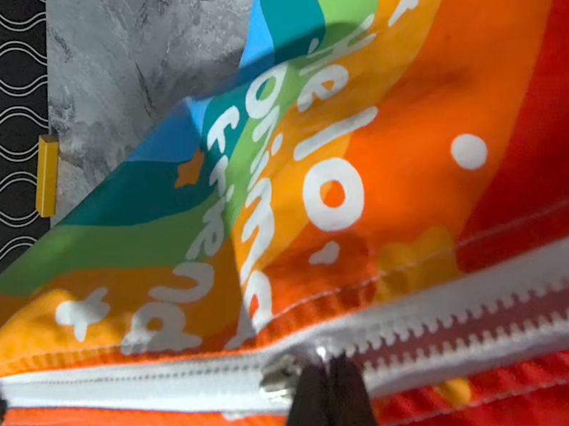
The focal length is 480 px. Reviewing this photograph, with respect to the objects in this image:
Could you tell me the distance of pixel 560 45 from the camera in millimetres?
93

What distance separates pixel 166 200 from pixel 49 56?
47.9 centimetres

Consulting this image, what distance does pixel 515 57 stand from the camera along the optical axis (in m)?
0.100

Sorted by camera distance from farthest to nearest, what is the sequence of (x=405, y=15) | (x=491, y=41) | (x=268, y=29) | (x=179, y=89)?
(x=179, y=89) → (x=268, y=29) → (x=405, y=15) → (x=491, y=41)

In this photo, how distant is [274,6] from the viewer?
0.202 m

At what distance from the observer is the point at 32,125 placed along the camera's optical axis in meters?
0.688

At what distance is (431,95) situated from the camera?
0.114m

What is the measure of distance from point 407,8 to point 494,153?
56 mm

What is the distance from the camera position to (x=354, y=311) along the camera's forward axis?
0.108m

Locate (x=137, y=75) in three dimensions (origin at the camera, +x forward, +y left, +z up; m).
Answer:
(0.413, 0.124, 0.112)

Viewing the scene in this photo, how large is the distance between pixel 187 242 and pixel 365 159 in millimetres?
100

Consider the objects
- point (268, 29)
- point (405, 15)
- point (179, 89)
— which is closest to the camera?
point (405, 15)

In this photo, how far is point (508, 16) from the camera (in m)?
0.102

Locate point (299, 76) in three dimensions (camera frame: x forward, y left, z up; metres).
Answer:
(0.168, -0.006, 0.046)

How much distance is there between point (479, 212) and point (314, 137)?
0.054 metres

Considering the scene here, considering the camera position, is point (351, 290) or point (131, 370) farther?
point (131, 370)

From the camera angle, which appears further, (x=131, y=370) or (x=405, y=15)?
(x=131, y=370)

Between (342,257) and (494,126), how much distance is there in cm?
4.5

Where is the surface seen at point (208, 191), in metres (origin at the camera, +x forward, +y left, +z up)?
(0.214, 0.032, 0.010)

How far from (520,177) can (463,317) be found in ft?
0.098

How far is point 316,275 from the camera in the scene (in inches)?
4.69

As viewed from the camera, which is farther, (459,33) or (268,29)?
(268,29)

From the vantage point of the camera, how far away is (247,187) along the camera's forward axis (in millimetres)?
173
